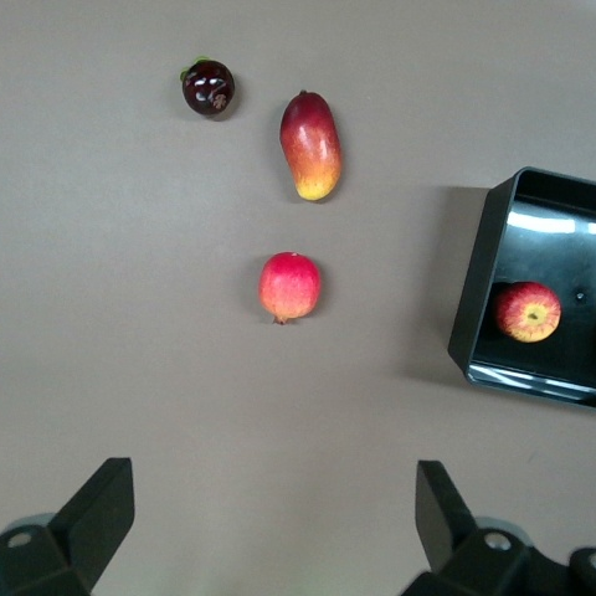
Operator: Were the red-yellow mango swapped with the small dark fruit at (207, 88), would the red-yellow mango move toward the left side of the frame?
Robot: Yes.
Operator: If the small dark fruit at (207, 88) slid steadily rightward across the picture while the red-yellow mango stayed put, would their side-to-side gap shrink at first?
Robot: Yes.
Operator: Should a rope on the box at (477, 279) be pulled rightwards to centre it in the frame?
Robot: No.
